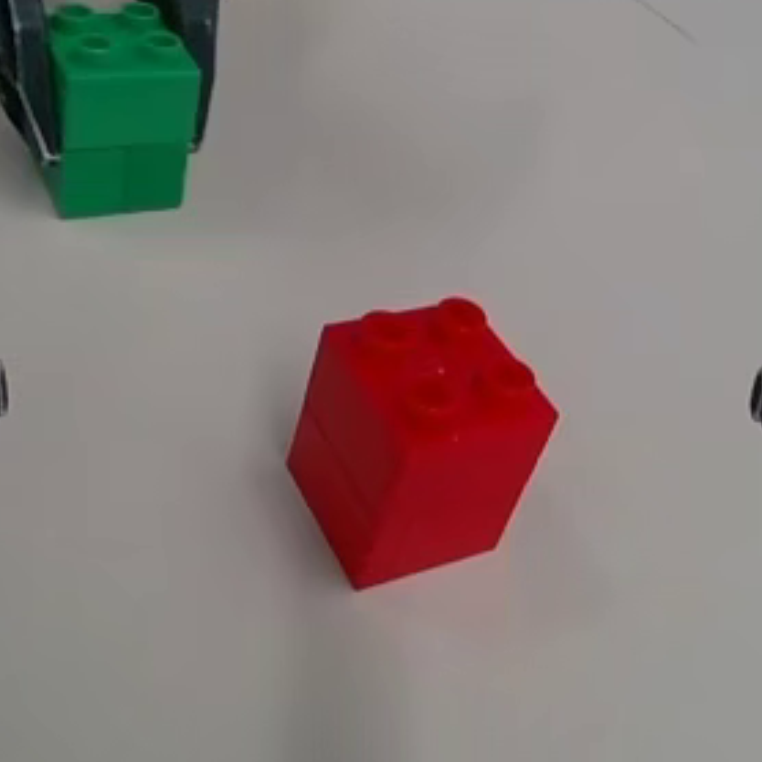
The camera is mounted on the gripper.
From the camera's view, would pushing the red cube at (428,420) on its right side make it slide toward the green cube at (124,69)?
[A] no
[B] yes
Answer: [B]
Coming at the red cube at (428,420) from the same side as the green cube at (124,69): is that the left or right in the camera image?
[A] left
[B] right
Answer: [A]
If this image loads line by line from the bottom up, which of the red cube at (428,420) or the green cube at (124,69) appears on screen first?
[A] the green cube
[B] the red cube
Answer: [B]
